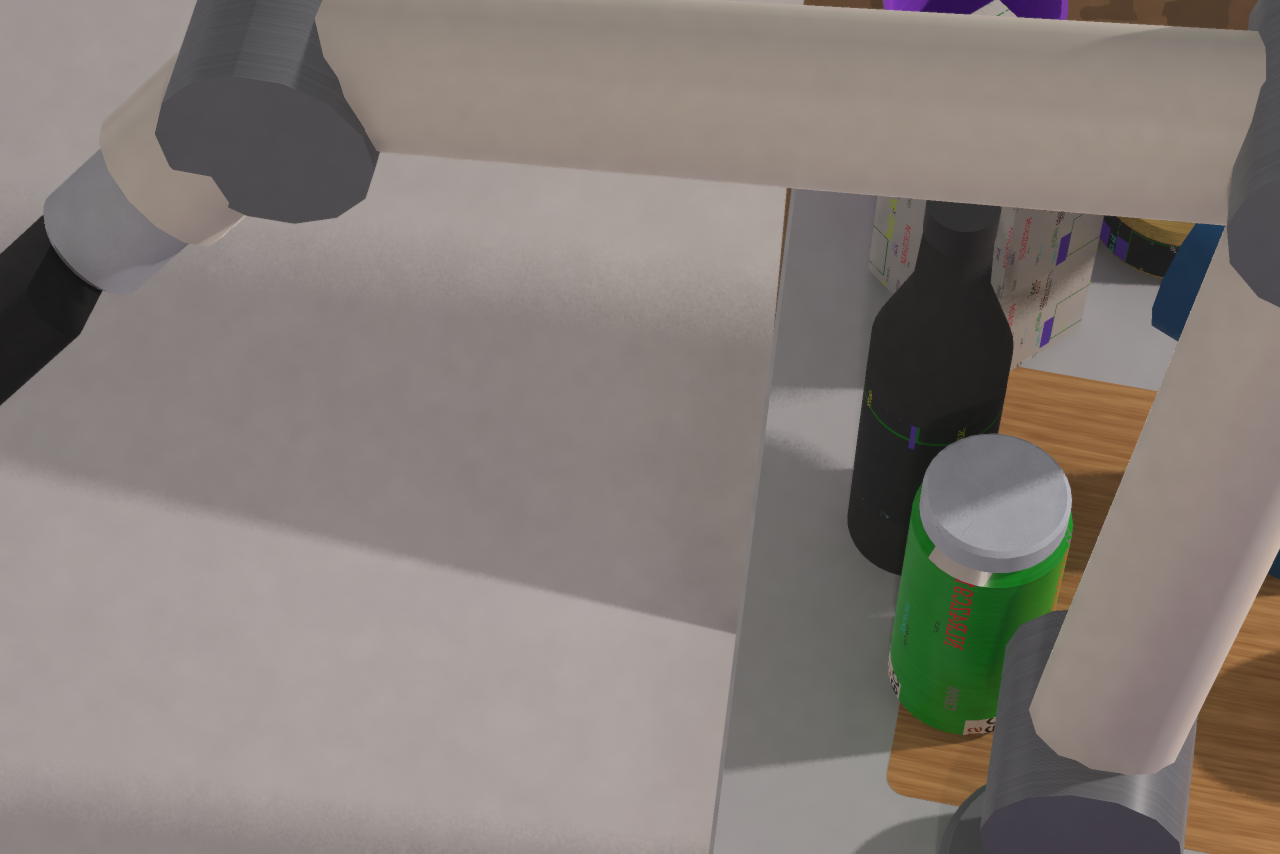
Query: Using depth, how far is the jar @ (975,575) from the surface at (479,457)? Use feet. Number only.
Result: 4.2
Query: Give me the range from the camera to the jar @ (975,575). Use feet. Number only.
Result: 4.6
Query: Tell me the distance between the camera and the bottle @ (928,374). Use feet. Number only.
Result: 4.7
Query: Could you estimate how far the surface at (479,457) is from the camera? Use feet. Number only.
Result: 8.7
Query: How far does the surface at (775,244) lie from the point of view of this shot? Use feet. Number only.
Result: 9.1
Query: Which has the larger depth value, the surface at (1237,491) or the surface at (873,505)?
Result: surface at (873,505)
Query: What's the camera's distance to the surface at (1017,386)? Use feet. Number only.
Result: 5.3
